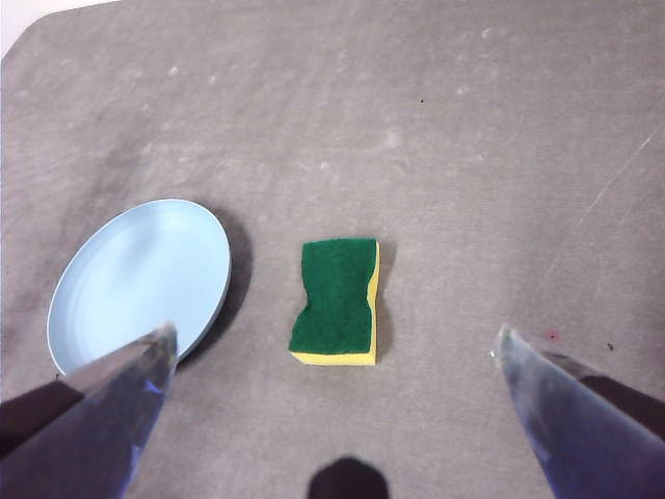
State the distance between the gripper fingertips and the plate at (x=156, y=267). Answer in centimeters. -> about 40.5 cm
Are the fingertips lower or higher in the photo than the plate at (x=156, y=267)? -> lower
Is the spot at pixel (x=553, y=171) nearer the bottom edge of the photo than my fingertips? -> no
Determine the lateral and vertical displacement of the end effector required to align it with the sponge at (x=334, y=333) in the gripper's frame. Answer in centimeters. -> 0.5 cm left / 12.0 cm down
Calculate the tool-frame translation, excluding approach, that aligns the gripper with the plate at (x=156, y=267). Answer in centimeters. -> 19.2 cm left / 12.4 cm down
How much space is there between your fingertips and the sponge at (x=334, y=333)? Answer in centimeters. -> about 23.1 cm
